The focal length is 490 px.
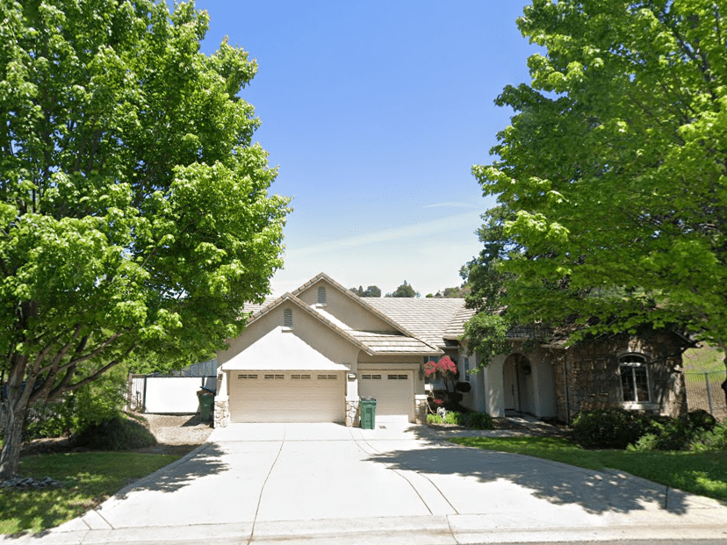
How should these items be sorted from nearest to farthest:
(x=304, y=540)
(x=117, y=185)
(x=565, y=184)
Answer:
1. (x=304, y=540)
2. (x=117, y=185)
3. (x=565, y=184)

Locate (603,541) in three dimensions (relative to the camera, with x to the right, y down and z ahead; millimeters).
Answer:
(3498, 3925, 7021)

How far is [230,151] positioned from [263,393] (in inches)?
443

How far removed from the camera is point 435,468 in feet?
36.7

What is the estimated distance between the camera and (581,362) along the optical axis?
751 inches

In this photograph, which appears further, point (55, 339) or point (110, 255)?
point (55, 339)

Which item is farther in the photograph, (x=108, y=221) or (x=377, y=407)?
(x=377, y=407)

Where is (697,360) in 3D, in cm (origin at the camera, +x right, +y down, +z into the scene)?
(1611, 424, 2318)

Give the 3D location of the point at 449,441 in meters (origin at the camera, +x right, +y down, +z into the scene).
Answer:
(2.75, 5.42, 15.54)

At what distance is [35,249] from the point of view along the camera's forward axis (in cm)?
733

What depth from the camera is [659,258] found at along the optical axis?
8643 mm

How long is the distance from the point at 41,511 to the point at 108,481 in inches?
73.0

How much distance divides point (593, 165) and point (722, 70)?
2.86 m

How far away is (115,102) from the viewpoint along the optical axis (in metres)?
9.29

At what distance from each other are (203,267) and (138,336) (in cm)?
195

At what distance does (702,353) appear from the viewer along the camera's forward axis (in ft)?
79.1

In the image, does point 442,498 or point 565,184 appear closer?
point 442,498

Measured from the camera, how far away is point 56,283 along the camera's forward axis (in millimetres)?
7927

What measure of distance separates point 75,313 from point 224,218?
308 cm

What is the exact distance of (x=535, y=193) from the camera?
35.9ft

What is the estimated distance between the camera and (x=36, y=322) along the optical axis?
911cm

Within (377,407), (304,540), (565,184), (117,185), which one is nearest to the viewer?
(304,540)

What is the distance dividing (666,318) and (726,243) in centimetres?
204
